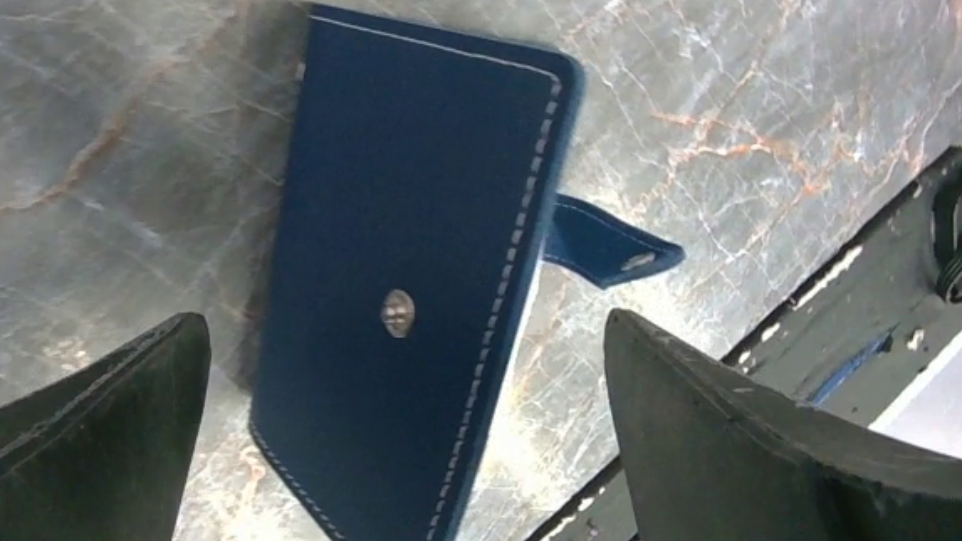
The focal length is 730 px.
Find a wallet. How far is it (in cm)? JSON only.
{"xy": [423, 217], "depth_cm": 13.8}
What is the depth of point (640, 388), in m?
0.125
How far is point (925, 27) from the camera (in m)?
0.292
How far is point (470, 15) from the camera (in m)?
0.189
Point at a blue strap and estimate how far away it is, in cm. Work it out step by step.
Pixel: (596, 246)
Edges: (593, 283), (622, 222)
Apparent size = √((622 − 593)² + (283 − 222)²) = 68 px
Real size ≈ 1.8 cm
Distance from the camera = focal length × real size ÷ apparent size = 730 × 1.8 ÷ 68 = 19.3 cm
